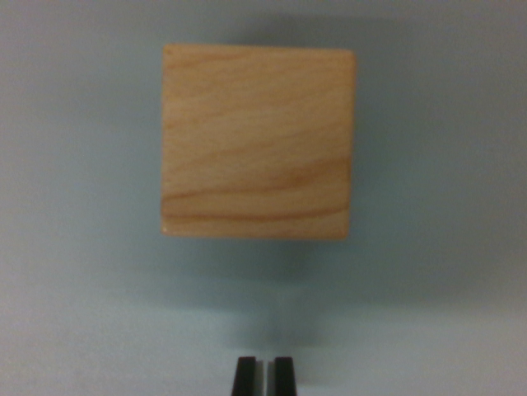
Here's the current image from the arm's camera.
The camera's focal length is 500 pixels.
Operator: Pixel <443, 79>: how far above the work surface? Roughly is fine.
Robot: around 0 centimeters
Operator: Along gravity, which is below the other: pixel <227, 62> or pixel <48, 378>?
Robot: pixel <48, 378>
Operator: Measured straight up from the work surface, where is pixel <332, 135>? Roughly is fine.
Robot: around 4 centimeters
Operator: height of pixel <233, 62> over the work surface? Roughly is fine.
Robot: around 4 centimeters
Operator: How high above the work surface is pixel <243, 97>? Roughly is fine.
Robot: around 4 centimeters
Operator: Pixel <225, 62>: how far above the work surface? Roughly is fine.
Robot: around 4 centimeters
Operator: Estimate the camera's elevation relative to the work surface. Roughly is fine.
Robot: around 16 centimeters
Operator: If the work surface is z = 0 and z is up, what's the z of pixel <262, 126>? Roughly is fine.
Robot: around 4 centimeters
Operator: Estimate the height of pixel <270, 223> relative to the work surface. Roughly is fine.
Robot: around 4 centimeters
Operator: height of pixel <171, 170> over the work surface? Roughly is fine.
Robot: around 4 centimeters
